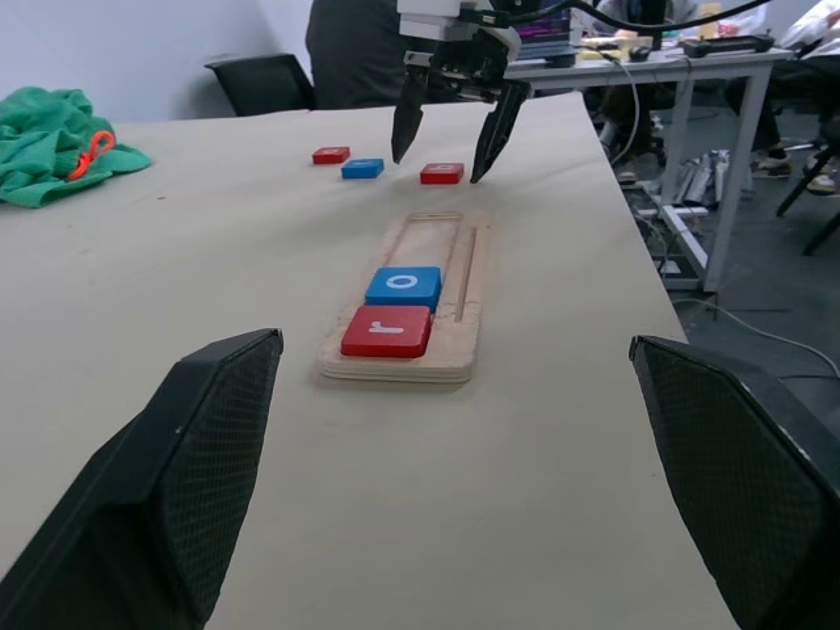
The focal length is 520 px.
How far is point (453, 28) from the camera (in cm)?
33.1
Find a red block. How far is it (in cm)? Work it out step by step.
Pixel: (383, 331)
Endpoints: (347, 332), (429, 332)
Size in pixels = 429 - 347 = 82 px
Real size: about 3.2 cm
Distance = focal length * real size / size in pixels = 520 * 3.2 / 82 = 20.3 cm
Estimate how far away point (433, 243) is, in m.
0.286
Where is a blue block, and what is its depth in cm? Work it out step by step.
Pixel: (398, 285)
Endpoints: (372, 282), (440, 290)
Size in pixels = sqrt((440 - 372)^2 + (290 - 282)^2) = 68 px
Real size: about 3.1 cm
Distance = focal length * real size / size in pixels = 520 * 3.1 / 68 = 23.7 cm
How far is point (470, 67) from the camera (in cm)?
35.9
